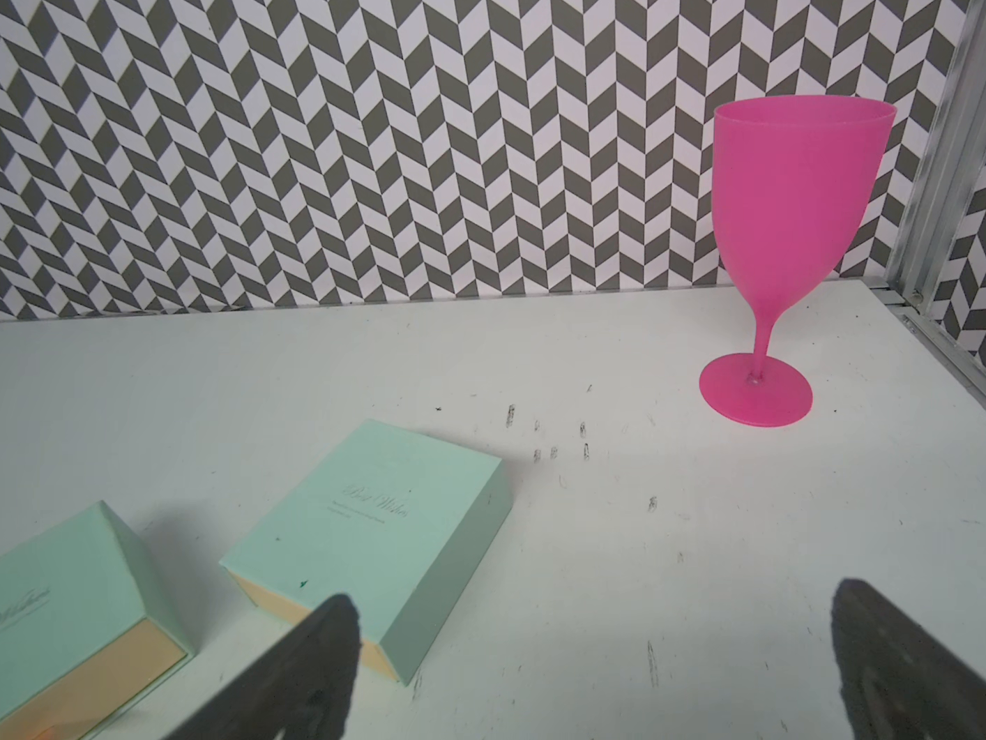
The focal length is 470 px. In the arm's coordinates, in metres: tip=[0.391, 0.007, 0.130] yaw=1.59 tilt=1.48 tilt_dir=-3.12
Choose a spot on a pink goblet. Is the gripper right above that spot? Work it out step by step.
Pink goblet: at (796, 213)
Going straight down, the gripper lands: below the image
Error right in the image ≈ 0.120 m
Error up in the image ≈ 0.177 m
Image right, in the arm's axes = (cos(yaw), sin(yaw)) = (cos(1.59), sin(1.59)) = (-0.019, 1.000)
Image up, in the arm's axes = (-sin(yaw), cos(yaw)) = (-1.000, -0.019)
Move = error right · image right + error up · image up = 0.120 · (-0.019, 1.000) + 0.177 · (-1.000, -0.019) = (-0.179, 0.117) m
New position = tip + move = (0.391, 0.007) + (-0.179, 0.117) = (0.212, 0.124) m
Length of the move = √((-0.179)² + 0.117²) = 0.214 m
Lined up (within 0.02 m)? 0.214 ≥ 0.02, so no
